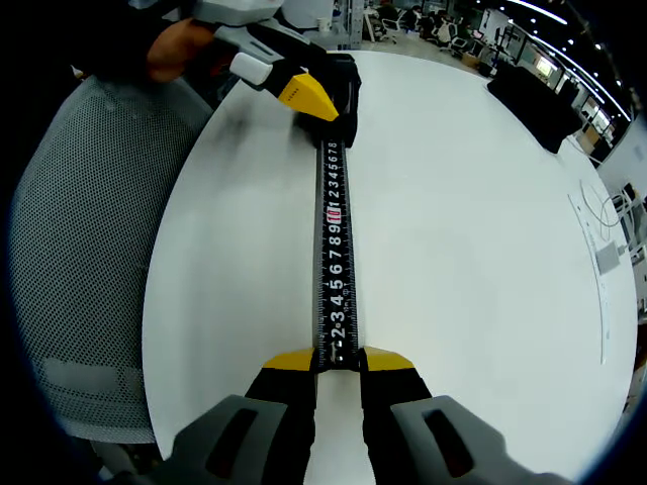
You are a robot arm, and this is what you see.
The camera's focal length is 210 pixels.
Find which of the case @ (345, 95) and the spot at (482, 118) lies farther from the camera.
the spot at (482, 118)
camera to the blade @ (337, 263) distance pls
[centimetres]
about 13 centimetres
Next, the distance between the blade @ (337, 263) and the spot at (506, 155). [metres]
about 0.29 metres
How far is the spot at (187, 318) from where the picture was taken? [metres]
about 0.13 metres
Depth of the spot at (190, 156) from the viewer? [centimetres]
about 20 centimetres
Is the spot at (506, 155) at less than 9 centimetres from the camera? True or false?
false
